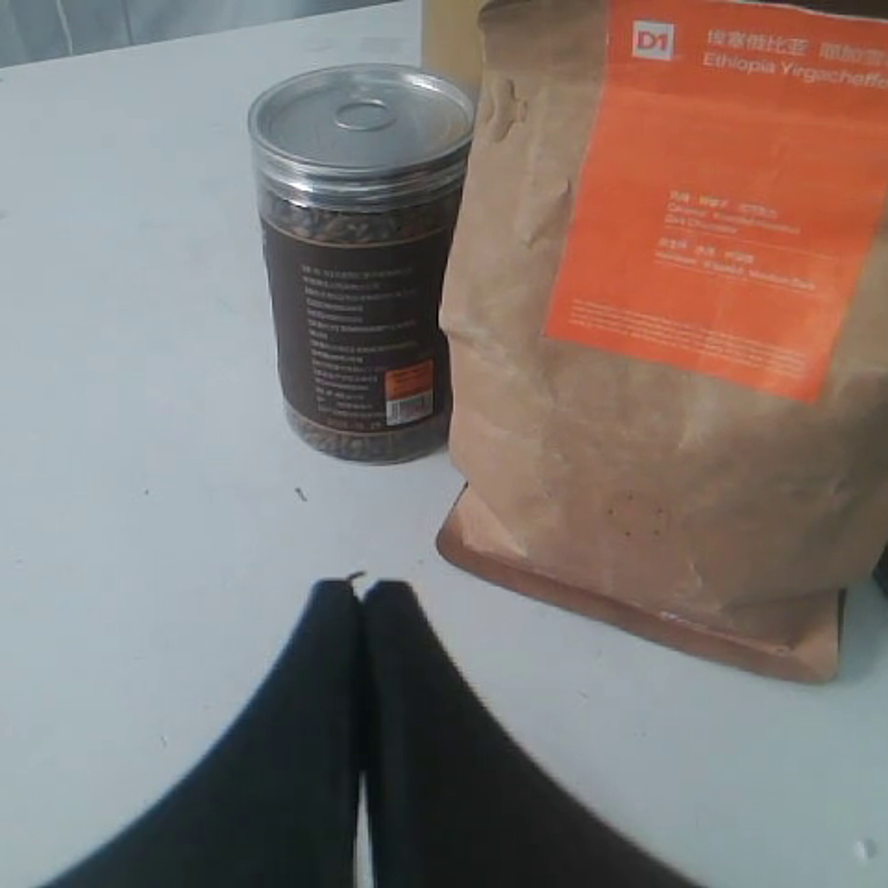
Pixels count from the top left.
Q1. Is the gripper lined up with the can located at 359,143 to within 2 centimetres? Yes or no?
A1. no

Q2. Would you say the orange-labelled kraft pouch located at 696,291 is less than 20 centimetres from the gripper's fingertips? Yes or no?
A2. yes

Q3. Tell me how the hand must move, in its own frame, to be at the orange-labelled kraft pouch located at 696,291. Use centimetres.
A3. 7.9 right, then 2.1 up, then 10.8 forward

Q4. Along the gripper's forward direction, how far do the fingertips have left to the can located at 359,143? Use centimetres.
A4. 18.2

